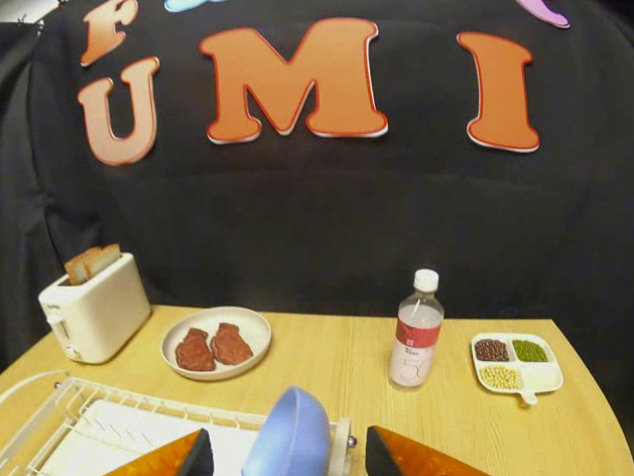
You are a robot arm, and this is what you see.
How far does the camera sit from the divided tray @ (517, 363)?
The divided tray @ (517, 363) sits about 395 mm away.
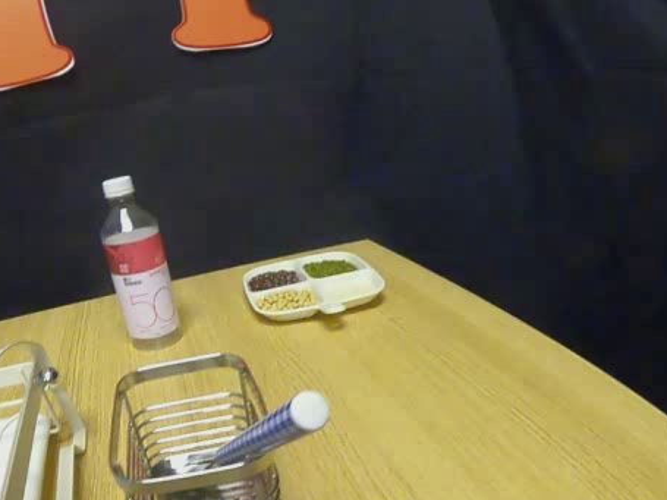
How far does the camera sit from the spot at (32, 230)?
The spot at (32, 230) sits about 620 mm away.
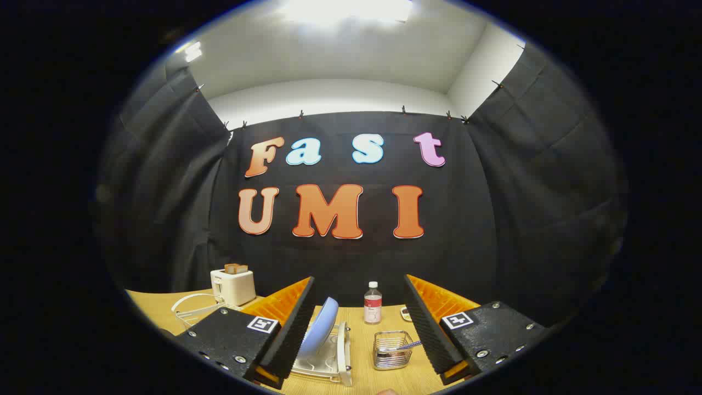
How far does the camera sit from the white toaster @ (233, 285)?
The white toaster @ (233, 285) sits about 481 mm away.
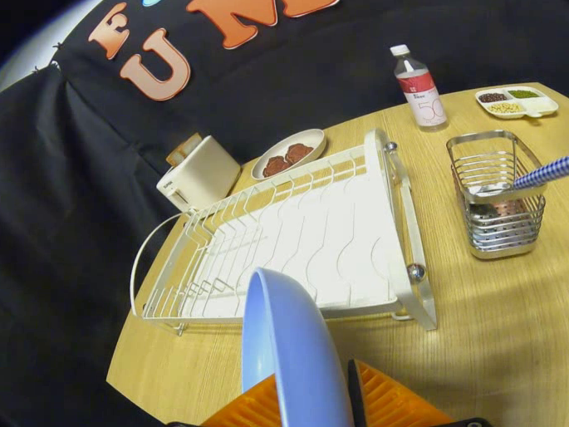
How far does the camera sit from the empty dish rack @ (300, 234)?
The empty dish rack @ (300, 234) sits about 396 mm away.
